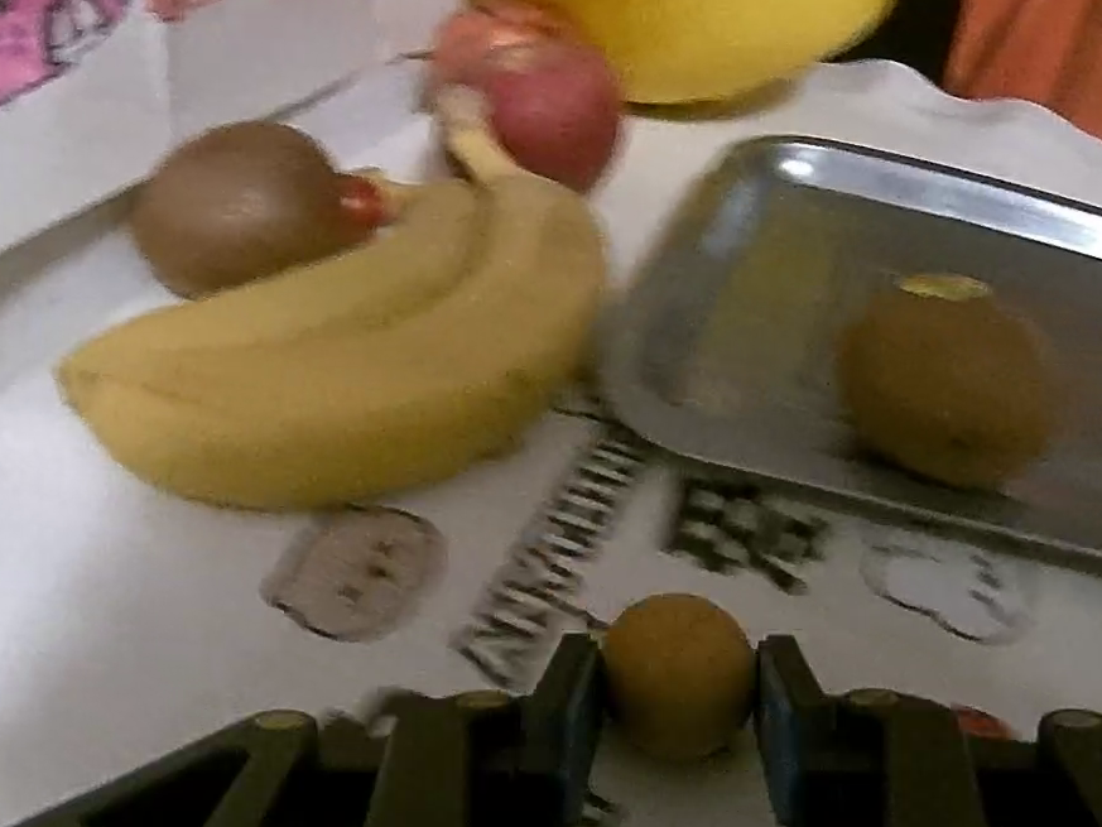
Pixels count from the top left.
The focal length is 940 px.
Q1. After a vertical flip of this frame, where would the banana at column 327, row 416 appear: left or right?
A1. left

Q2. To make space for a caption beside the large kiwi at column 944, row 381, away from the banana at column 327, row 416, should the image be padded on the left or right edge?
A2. right

